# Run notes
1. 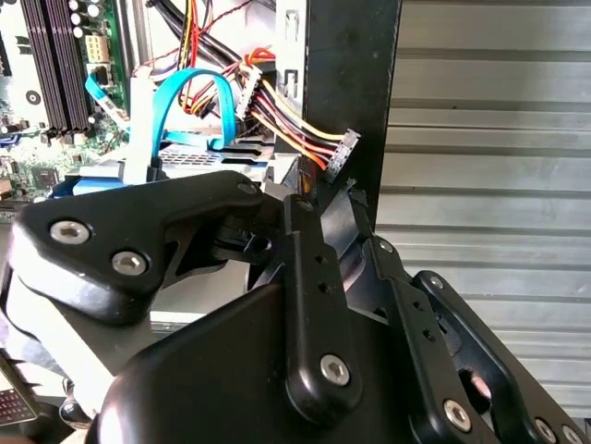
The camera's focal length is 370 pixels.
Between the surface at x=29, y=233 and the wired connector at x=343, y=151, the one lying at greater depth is the wired connector at x=343, y=151.
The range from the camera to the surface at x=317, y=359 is 6.6 cm.
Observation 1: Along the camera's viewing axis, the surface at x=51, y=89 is 30.1 cm out.
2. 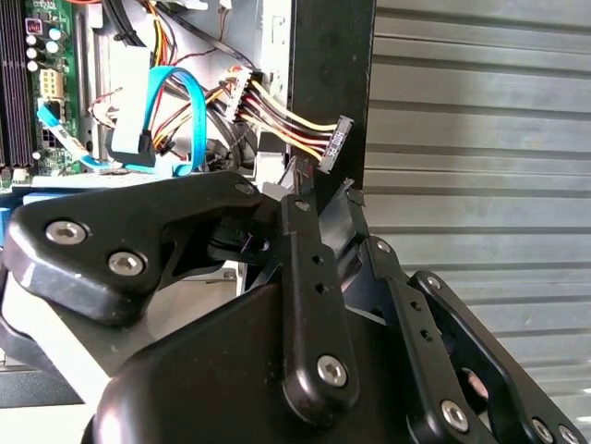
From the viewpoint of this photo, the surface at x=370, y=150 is 34.9 cm away.
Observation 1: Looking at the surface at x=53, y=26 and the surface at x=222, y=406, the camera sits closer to the surface at x=222, y=406.
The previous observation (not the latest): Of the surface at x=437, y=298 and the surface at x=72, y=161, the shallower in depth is the surface at x=437, y=298.
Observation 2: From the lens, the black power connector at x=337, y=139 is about 15.0 cm away.
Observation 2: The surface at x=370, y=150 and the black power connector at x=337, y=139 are 20.9 cm apart.
